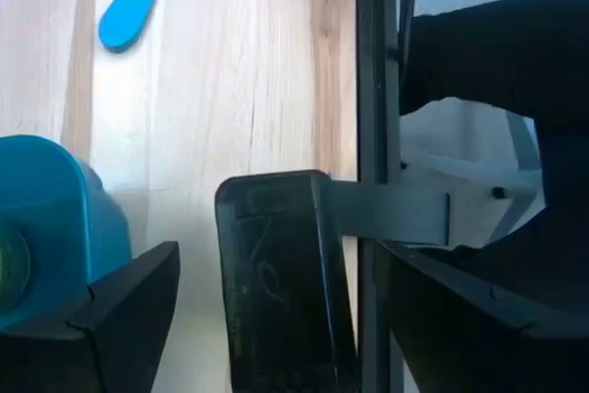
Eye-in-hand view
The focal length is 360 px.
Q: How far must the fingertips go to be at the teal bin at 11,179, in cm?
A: 10.2cm
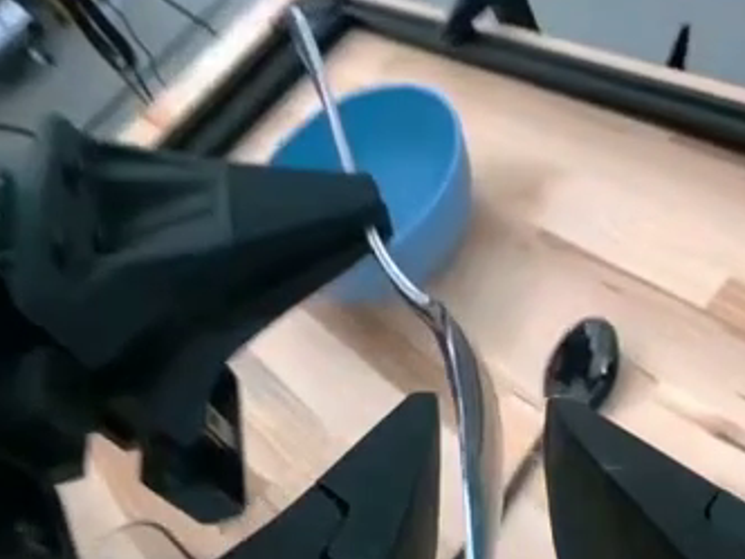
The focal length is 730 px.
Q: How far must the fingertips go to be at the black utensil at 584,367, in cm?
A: 26.6cm
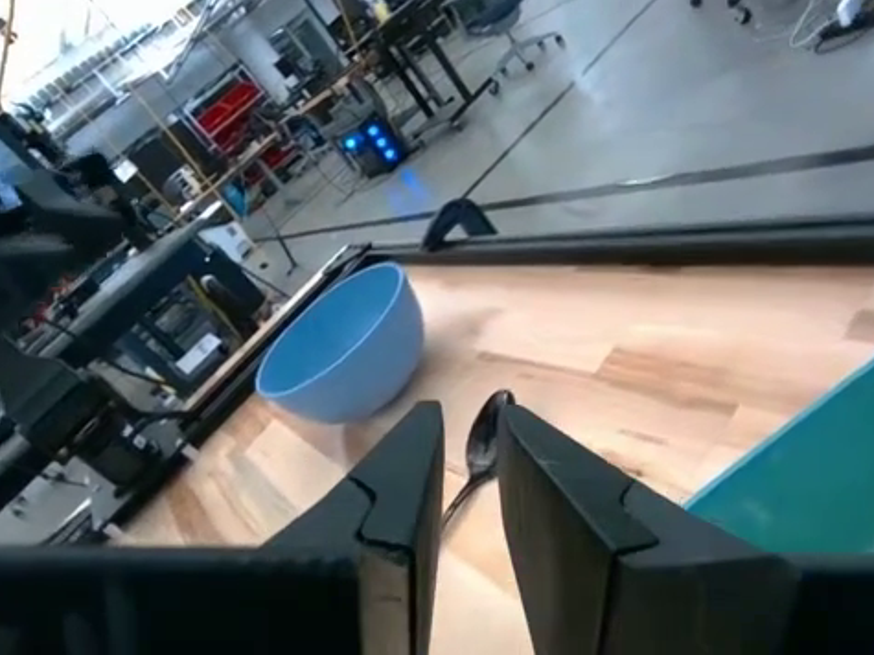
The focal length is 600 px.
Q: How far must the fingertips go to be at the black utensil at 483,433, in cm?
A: 25.5cm
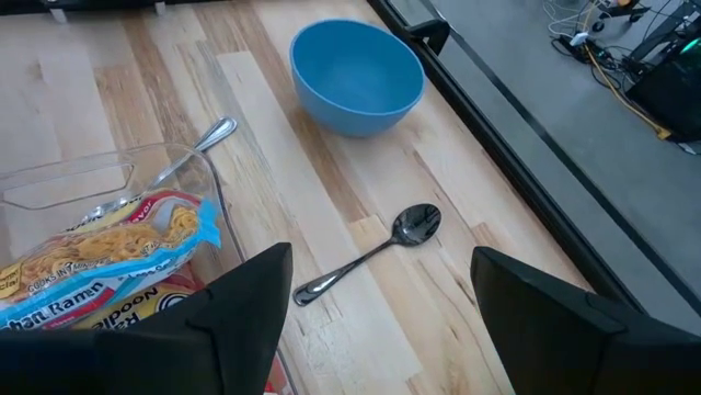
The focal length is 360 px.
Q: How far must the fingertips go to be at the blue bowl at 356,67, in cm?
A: 38.4cm
